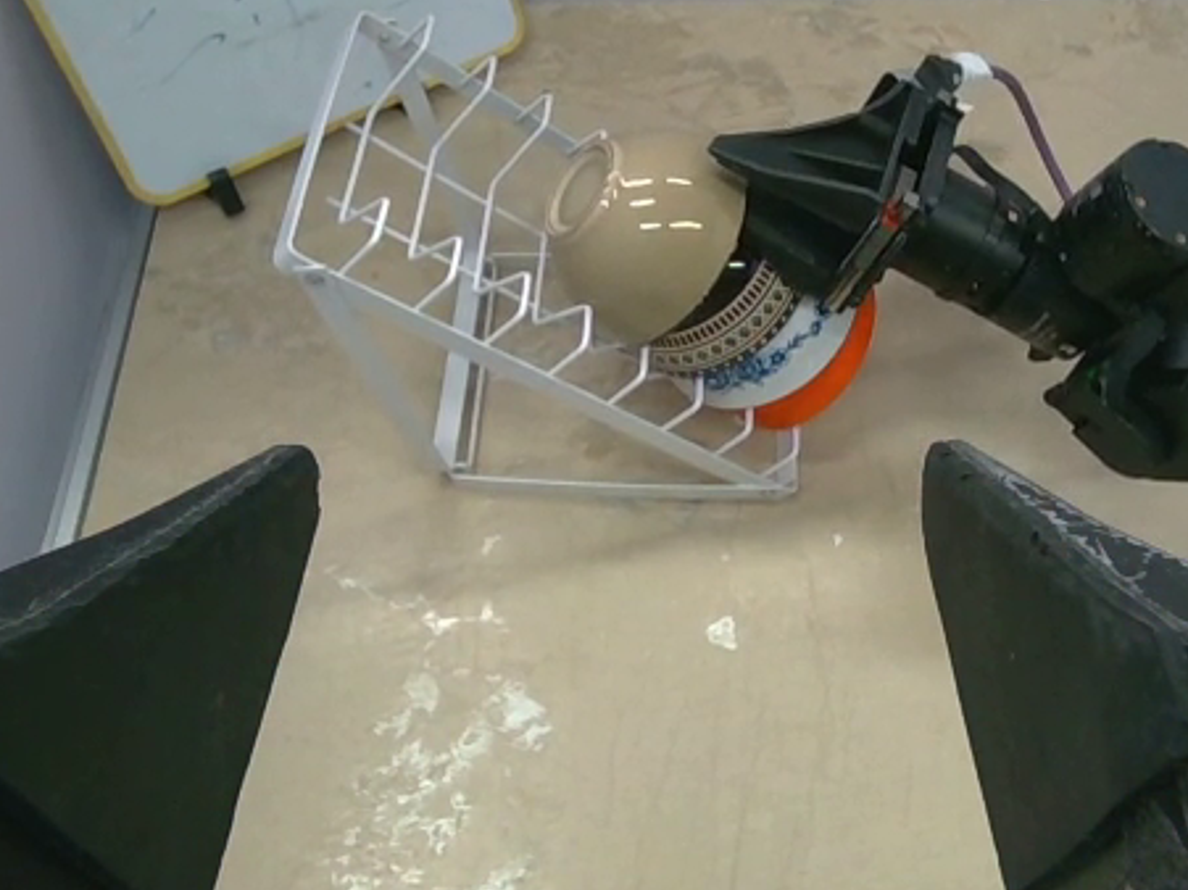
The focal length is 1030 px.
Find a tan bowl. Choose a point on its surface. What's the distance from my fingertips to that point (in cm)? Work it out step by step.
Where the fingertips would meet: pixel (617, 466), depth ≈ 14.8 cm
Tan bowl: pixel (646, 217), depth ≈ 47.4 cm
Ahead = object depth - fingertip depth = 47.4 - 14.8 = 32.6 cm
Right of the fingertips ≈ -0.5 cm
Down from the fingertips ≈ -6.0 cm
Distance = sqrt(ahead^2 + right^2 + down^2) = sqrt(32.6^2 + (-0.5)^2 + (-6.0)^2) = 33.2 cm
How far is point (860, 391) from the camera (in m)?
0.630
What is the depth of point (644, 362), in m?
0.492
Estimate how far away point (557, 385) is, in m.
0.483
